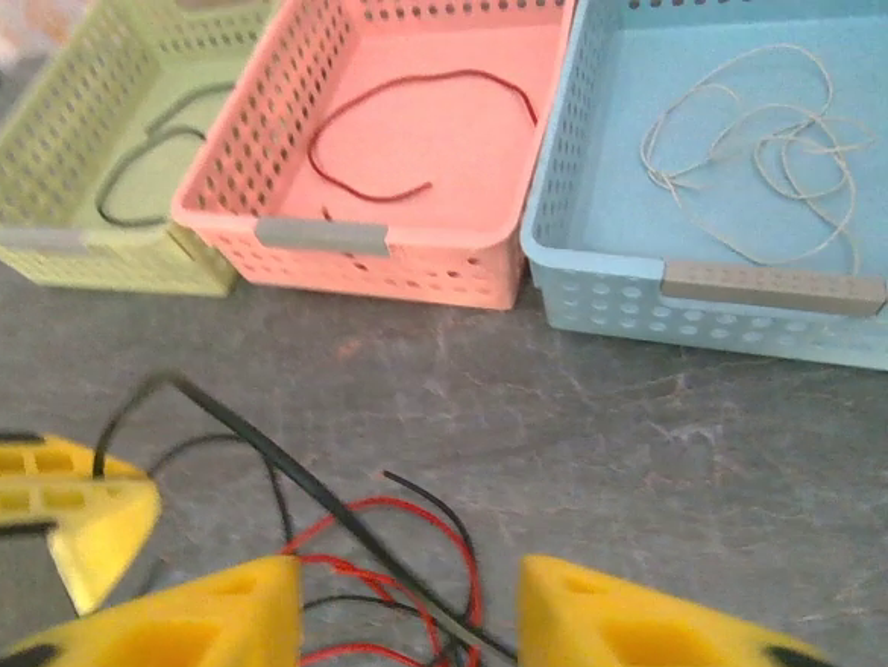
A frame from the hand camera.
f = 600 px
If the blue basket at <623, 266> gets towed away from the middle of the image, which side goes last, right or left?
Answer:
left
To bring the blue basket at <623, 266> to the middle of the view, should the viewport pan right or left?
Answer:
right
